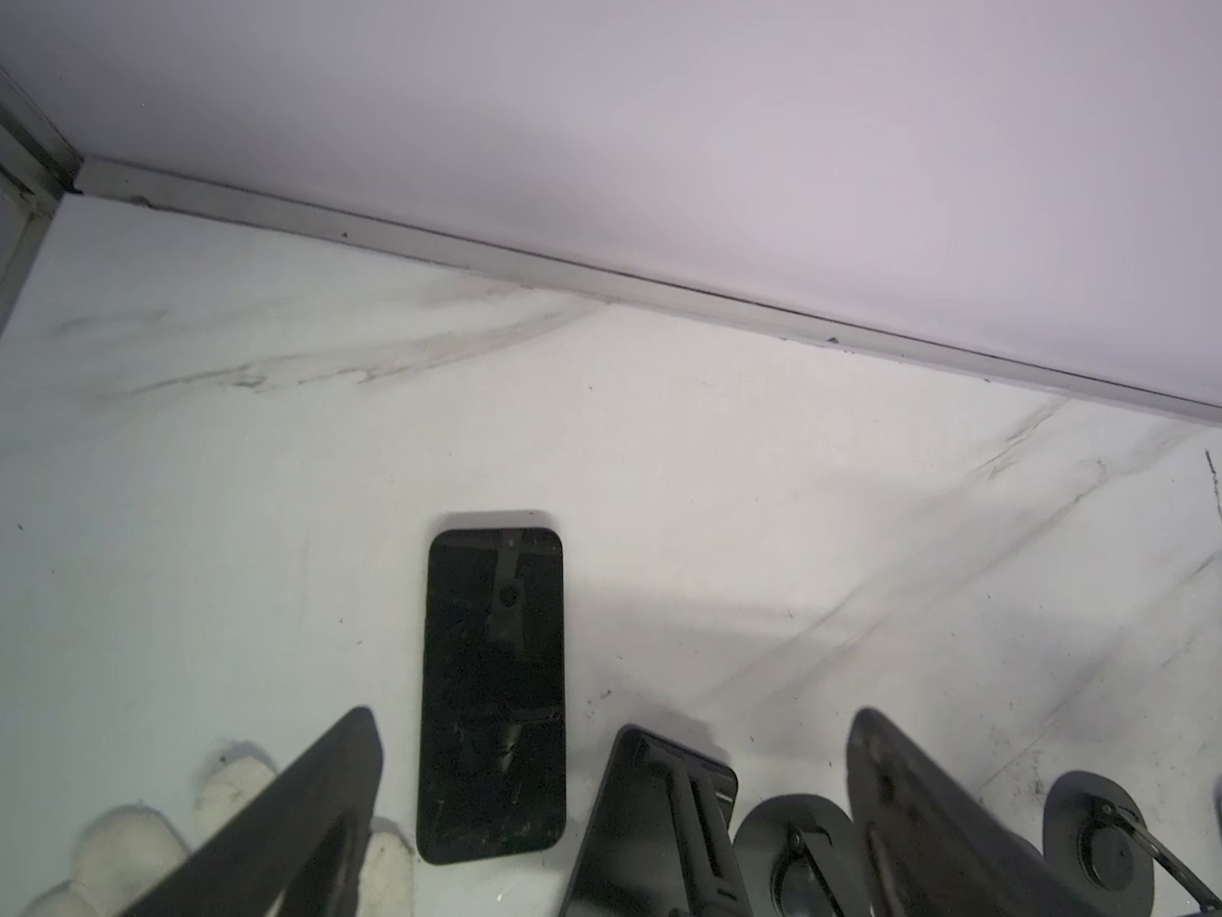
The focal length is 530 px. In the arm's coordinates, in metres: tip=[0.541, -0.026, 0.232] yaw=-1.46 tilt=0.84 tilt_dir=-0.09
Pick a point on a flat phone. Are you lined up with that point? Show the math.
Flat phone: pixel (492, 696)
Going straight down, the gripper lands at: (539, 678)
Error right in the image: about -0.024 m
Error up in the image: about -0.007 m
Image right, in the arm's axes = (cos(yaw), sin(yaw)) = (cos(-1.46), sin(-1.46)) = (0.111, -0.994)
Image up, in the arm's axes = (-sin(yaw), cos(yaw)) = (0.994, 0.111)
Move = error right * image right + error up * image up = -0.024 * (0.111, -0.994) + (-0.007) * (0.994, 0.111) = (-0.010, 0.023) m
Goal = tip + move = (0.541, -0.026) + (-0.010, 0.023) = (0.531, -0.003) m
Length of the move = sqrt((-0.010)^2 + 0.023^2) = 0.025 m
Lined up (within 0.02 m)? 0.025 >= 0.02, so no
